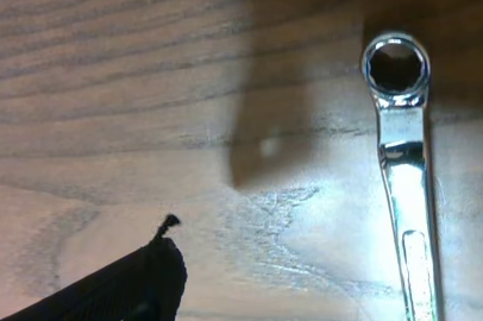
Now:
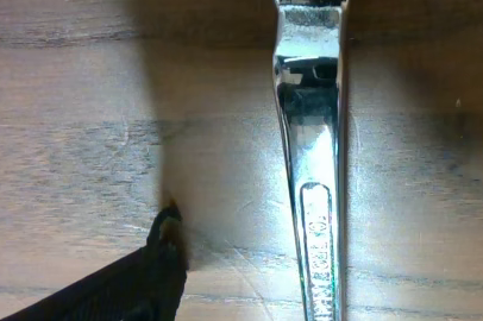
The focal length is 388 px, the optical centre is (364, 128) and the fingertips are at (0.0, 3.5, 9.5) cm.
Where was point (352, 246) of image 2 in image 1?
[445, 280]
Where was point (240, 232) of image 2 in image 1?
[357, 269]
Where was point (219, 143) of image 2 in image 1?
[340, 202]
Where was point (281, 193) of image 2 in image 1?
[387, 238]
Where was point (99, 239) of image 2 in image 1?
[254, 276]
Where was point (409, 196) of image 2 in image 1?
out of view
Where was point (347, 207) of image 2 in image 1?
[439, 248]
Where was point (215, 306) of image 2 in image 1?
out of view
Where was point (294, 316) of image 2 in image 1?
out of view
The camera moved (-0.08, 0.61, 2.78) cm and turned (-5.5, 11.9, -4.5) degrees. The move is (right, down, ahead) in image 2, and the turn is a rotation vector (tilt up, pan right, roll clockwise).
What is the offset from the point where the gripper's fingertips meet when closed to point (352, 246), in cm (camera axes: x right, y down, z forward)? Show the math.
Match in image 1: (445, 280)
Lens distortion: small
Corrected for the turn = (445, 280) rotated by (5.5, -11.9, 4.5) degrees = (352, 239)
Disparity in y = 239 − 246 = -7 px, too small to triangulate
Depth by eye ≈ 9.7 cm
Right of the camera = (x − centre x) × depth ÷ focal length = (352 − 364) × 9.7 ÷ 388 = -0.3 cm
Down from the camera = (y − centre y) × depth ÷ focal length = (246 − 128) × 9.7 ÷ 388 = 2.9 cm
Offset = (right, down, depth) − fingertips = (-0.3, 2.9, 9.7) − (0.0, 3.5, 9.5) = (-0.3, -0.6, 0.2) cm
Is that point where the fingertips would close? yes
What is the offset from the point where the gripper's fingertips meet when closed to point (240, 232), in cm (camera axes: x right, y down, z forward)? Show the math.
Match in image 1: (357, 269)
Lens distortion: small
Corrected for the turn = (357, 269) rotated by (5.5, -11.9, 4.5) degrees = (267, 227)
Disparity in x = 267 − 240 = 27 px
Pixels from centre = 267 − 364 = -97 px
Depth = (focal length × move right − pixels from centre × move ahead) ÷ disparity = (388 × (-0.08) − (-97) × 2.78) ÷ 27 = (-31.04 − (-269.66)) ÷ 27 = 238.62 ÷ 27 = 8.8 cm
Right of the camera = (x − centre x) × depth ÷ focal length = (240 − 364) × 8.8 ÷ 388 = -2.8 cm
Down from the camera = (y − centre y) × depth ÷ focal length = (232 − 128) × 8.8 ÷ 388 = 2.4 cm
Offset = (right, down, depth) − fingertips = (-2.8, 2.4, 8.8) − (0.0, 3.5, 9.5) = (-2.8, -1.1, -0.7) cm
Is that point where the fingertips would close? maybe
